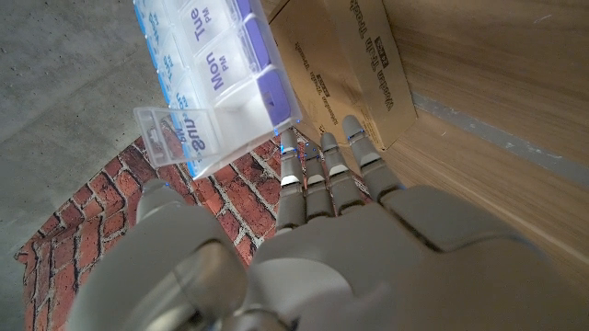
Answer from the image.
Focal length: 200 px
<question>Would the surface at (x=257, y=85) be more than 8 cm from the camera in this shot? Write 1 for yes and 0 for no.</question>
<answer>1</answer>
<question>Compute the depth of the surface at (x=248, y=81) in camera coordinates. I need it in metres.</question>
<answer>0.131 m from the camera.</answer>
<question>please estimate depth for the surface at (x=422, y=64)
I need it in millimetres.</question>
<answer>Looks like 230 mm.</answer>
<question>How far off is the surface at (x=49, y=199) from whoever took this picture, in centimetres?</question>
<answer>I'd say 74.7 cm.</answer>
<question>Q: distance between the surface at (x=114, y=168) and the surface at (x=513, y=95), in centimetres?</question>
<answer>I get 100.3 cm.</answer>
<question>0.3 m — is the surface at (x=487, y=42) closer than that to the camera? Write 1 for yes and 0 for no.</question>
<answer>1</answer>
